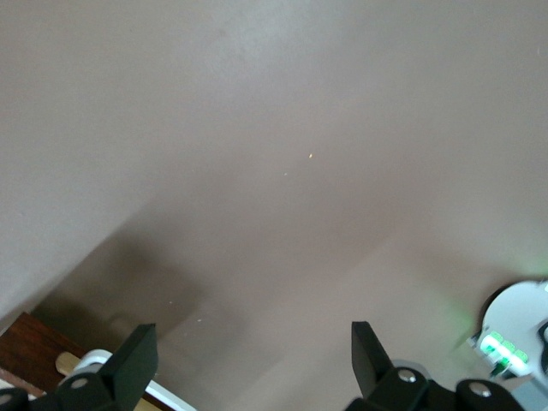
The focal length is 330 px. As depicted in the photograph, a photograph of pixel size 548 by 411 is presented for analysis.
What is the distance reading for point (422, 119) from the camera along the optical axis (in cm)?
50.6

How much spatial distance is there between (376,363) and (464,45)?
1.745 feet

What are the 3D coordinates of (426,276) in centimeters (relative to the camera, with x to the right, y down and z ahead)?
(27.2, 12.7, 59.5)

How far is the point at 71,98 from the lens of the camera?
1.348 feet

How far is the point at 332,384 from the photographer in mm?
627

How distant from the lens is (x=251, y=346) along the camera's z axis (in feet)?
1.86

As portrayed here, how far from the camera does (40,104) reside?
0.41 metres

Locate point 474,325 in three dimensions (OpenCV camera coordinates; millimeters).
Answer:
(394, 236, 651)

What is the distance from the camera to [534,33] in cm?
50.0

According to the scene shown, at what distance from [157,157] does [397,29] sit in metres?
0.38

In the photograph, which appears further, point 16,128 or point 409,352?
point 409,352

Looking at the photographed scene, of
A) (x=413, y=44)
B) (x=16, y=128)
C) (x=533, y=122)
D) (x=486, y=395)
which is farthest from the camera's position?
(x=533, y=122)

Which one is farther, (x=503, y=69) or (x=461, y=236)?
(x=461, y=236)

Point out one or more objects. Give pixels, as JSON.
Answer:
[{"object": "handle", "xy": [102, 358]}]

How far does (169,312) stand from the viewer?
519 millimetres

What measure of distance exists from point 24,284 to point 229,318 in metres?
0.30

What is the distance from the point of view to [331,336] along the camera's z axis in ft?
1.95

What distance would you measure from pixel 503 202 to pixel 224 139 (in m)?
0.49
